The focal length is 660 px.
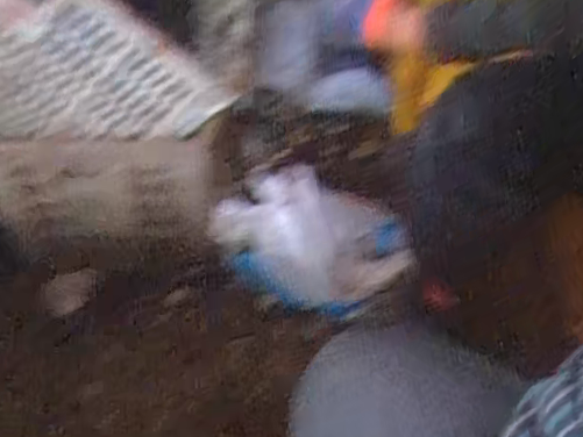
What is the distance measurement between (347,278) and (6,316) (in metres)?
0.56

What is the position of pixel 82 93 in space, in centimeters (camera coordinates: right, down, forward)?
(-25.4, -15.1, 79.8)

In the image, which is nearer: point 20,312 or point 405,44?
point 405,44

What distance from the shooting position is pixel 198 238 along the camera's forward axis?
1.01m

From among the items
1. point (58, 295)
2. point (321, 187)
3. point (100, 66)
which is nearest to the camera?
point (100, 66)

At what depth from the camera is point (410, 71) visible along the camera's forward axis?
38.02 inches

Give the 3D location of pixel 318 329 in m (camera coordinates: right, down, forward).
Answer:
(0.037, 0.155, 0.922)

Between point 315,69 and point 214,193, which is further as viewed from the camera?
point 315,69

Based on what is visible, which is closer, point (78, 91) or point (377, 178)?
point (78, 91)

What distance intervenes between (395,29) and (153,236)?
0.46 m

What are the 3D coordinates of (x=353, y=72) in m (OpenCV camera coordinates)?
(0.100, -0.236, 1.073)

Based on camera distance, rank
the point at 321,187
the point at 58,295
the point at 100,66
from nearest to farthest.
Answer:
1. the point at 100,66
2. the point at 321,187
3. the point at 58,295

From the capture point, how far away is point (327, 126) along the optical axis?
39.86 inches

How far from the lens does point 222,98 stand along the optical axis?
820 millimetres

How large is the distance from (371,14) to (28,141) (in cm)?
46.2

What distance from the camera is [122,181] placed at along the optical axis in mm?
919

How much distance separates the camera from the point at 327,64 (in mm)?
1138

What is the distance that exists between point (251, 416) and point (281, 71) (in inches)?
20.74

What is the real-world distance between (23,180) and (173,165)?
0.20 m

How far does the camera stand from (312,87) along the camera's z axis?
1136 mm

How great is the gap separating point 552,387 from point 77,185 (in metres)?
0.70

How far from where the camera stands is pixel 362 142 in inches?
39.37

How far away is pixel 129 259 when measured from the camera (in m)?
1.00
